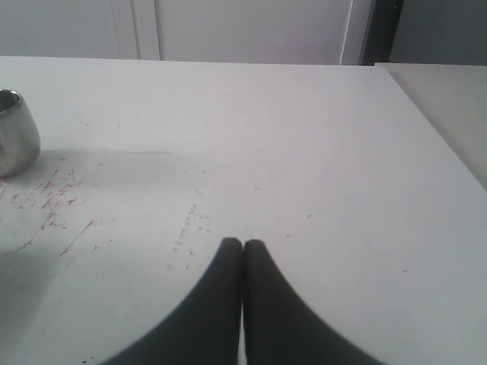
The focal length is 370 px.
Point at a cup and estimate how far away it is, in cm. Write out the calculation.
Position in the image: (16, 133)
Opposite edges: (20, 94), (20, 172)
Size in pixels = 172 - 94 = 78 px
Real size ~ 8.2 cm
Depth = focal length * real size / size in pixels = 370 * 8.2 / 78 = 38.9 cm
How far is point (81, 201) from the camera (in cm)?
38.0
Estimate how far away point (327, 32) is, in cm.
112.5
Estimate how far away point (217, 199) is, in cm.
38.7
